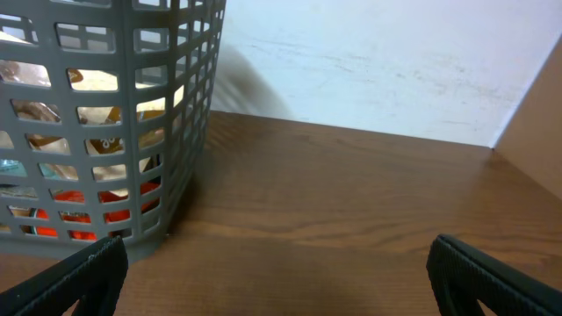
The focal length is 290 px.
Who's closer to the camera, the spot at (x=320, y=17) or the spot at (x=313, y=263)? Should be the spot at (x=313, y=263).
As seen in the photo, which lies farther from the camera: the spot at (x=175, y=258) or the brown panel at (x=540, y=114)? That's the brown panel at (x=540, y=114).
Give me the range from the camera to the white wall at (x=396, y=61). Looks like 56.7 cm.
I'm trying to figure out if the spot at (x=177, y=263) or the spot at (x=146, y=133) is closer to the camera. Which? That would be the spot at (x=146, y=133).
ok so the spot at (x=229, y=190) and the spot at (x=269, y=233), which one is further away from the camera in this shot My answer is the spot at (x=229, y=190).
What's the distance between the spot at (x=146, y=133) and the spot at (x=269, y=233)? Just about 18.6 cm.
